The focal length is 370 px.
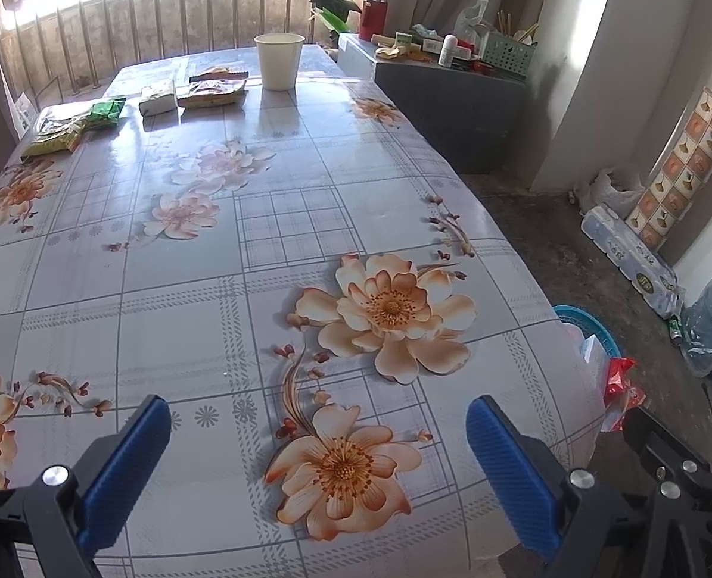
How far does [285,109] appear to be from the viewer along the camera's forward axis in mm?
455

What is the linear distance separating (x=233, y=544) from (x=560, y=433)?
23.2 centimetres

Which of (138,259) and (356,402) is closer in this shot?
(356,402)

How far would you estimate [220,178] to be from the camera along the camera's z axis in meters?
0.343

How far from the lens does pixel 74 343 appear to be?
0.210 m

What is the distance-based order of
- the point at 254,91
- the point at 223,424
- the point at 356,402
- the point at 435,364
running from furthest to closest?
the point at 254,91, the point at 435,364, the point at 356,402, the point at 223,424

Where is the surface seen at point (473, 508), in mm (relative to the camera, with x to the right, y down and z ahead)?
(78, 135, 191)

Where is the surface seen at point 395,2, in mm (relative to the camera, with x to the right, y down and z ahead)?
(168, -971, 956)

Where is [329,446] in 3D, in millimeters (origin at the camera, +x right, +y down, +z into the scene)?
(-14, 94, 204)

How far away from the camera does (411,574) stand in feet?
0.546

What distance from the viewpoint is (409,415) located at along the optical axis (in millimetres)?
222

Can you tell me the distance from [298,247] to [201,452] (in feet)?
0.579

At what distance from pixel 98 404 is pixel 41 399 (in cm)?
5.1

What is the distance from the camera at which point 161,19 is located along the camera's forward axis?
1.428 metres

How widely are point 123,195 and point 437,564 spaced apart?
41.7 centimetres

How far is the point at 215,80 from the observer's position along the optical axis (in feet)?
1.544

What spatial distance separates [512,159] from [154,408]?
5.013ft

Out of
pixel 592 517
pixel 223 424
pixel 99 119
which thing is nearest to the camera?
pixel 592 517

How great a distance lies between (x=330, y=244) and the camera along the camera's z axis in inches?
11.97

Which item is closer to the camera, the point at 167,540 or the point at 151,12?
the point at 167,540

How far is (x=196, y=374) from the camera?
21.7 centimetres

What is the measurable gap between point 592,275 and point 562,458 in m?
1.107

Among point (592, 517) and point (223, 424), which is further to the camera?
point (223, 424)
